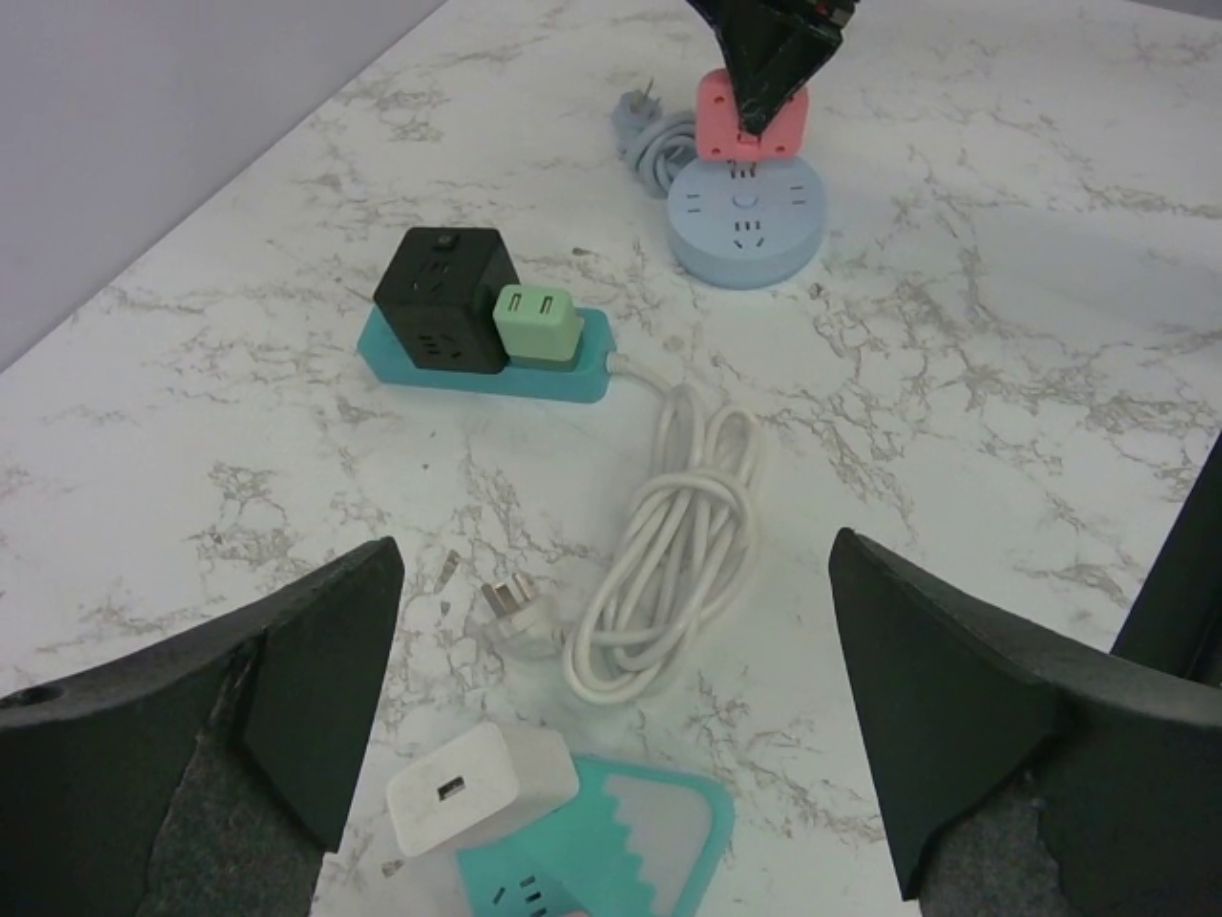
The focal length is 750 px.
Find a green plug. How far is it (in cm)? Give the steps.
Position in the image: (537, 319)
Endpoints: (496, 323), (581, 331)
Apparent span = sqrt((581 - 496)^2 + (331 - 323)^2) = 85 px
Actual span: about 4.7 cm
Distance = focal length * actual span / apparent span = 750 * 4.7 / 85 = 41.5 cm
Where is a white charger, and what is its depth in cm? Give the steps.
Position in the image: (499, 778)
Endpoints: (395, 828), (565, 744)
Apparent span = sqrt((565 - 395)^2 + (828 - 744)^2) = 190 px
Actual span: about 7.4 cm
Distance = focal length * actual span / apparent span = 750 * 7.4 / 190 = 29.2 cm
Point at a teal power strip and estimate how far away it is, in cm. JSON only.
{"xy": [579, 383], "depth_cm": 44.2}
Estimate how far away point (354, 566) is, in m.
0.125
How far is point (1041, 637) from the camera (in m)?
0.093
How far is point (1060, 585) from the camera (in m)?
0.366
